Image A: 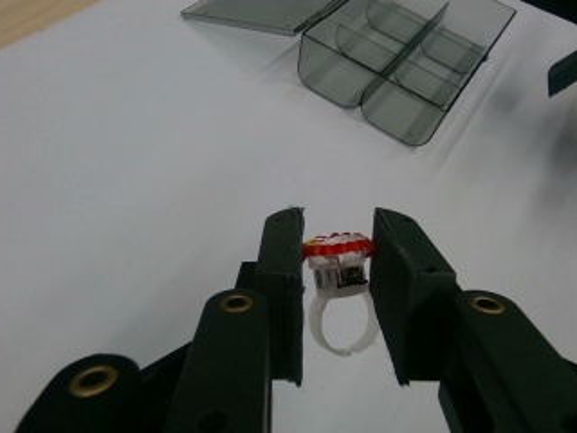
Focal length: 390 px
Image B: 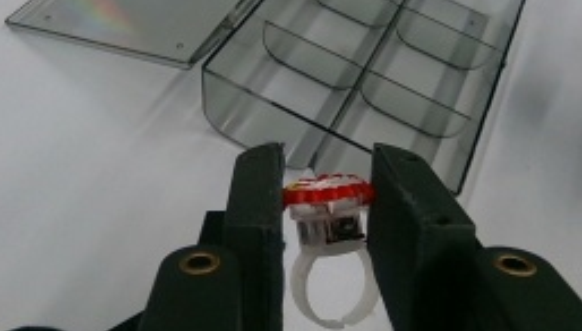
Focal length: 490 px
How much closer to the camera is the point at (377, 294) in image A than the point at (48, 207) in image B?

123 millimeters

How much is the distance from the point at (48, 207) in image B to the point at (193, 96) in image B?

90 millimeters

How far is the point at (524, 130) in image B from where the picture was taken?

287 millimeters

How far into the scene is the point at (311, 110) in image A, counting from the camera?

314 millimeters

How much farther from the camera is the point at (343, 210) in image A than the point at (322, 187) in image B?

173 millimeters

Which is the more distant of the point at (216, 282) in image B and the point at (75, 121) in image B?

the point at (75, 121) in image B

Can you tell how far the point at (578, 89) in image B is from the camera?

311 millimeters

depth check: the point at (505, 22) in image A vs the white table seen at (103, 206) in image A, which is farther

the point at (505, 22) in image A

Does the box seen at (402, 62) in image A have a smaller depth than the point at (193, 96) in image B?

no

